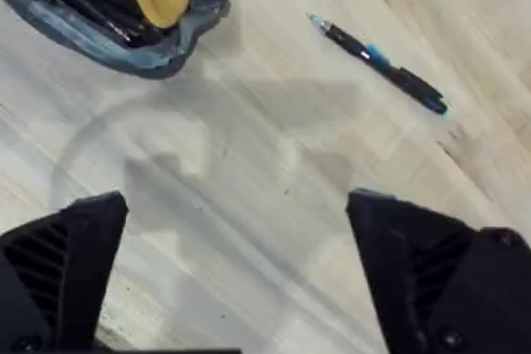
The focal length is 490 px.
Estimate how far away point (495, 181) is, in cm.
45.3
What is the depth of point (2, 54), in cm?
37.5
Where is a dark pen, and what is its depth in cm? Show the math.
Location: (402, 78)
Edge pixels: (309, 14), (446, 108)
Size in pixels = sqrt((446 - 309)^2 + (108 - 14)^2) = 166 px
Physical size: about 14.4 cm
Distance = focal length * physical size / size in pixels = 490 * 14.4 / 166 = 42.5 cm
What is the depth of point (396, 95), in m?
0.42
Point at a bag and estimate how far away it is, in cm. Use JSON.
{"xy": [152, 62], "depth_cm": 33.2}
